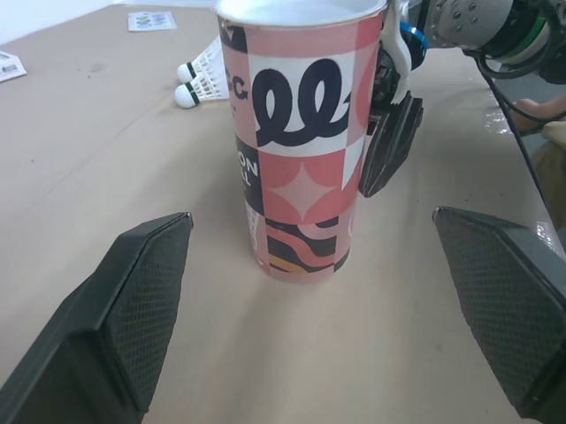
<question>what depth is the spot at (378, 17) at</question>
<answer>4.9 inches</answer>
<question>Which sits further from the lens, the spot at (71, 212) or the tube seen at (301, 149)?</question>
<answer>The spot at (71, 212)</answer>
<question>depth of the spot at (207, 76)</question>
<answer>15.2 inches</answer>
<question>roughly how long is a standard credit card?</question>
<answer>A standard credit card is about 8.6 cm long.</answer>
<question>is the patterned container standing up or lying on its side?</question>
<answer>standing upright</answer>
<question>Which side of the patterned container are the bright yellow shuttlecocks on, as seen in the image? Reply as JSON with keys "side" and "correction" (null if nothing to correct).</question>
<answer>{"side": "left", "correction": "The shuttlecocks are white, not bright yellow."}</answer>
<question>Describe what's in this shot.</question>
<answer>A pink, red and black patterned cylindrical container is on a table between two black gripper fingers, with a couple of shuttlecocks behind it and another robot arm at the upper right.</answer>
